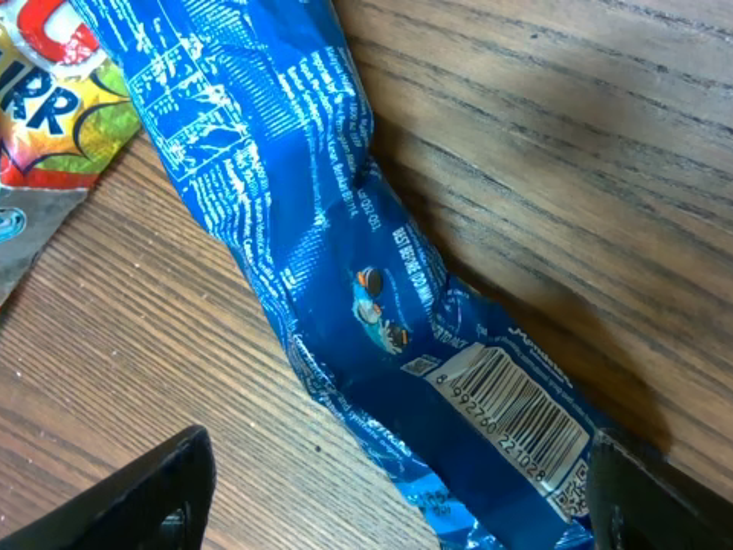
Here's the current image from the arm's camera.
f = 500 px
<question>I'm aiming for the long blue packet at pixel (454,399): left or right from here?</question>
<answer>right</answer>
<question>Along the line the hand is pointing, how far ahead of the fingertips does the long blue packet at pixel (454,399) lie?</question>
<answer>0.9 centimetres</answer>
